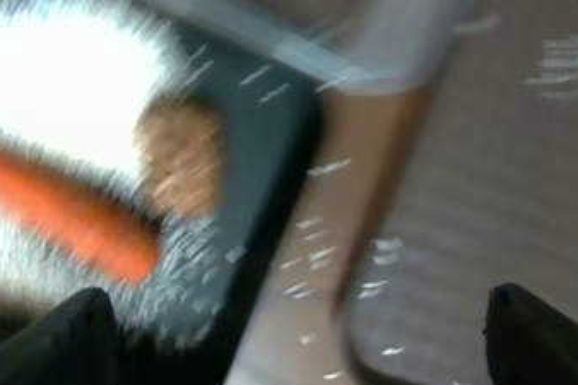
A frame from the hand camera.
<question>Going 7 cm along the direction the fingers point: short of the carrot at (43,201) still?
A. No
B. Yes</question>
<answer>B</answer>
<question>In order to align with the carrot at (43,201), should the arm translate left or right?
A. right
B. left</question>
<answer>B</answer>
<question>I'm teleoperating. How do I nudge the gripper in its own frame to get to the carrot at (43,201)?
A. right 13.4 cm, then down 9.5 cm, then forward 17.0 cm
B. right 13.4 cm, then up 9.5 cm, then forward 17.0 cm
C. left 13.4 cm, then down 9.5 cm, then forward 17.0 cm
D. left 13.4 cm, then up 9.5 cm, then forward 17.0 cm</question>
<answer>C</answer>
